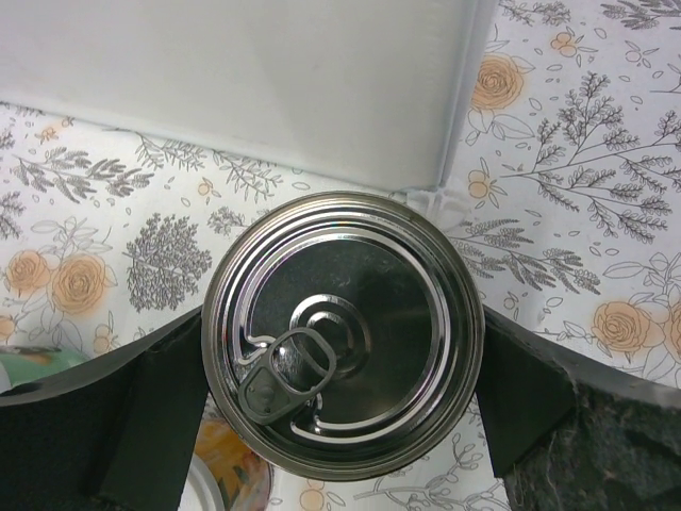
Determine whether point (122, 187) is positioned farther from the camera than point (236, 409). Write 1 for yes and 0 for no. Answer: 1
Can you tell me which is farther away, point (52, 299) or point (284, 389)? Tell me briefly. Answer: I think point (52, 299).
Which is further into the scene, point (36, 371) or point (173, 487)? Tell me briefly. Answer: Point (36, 371) is the farther one.
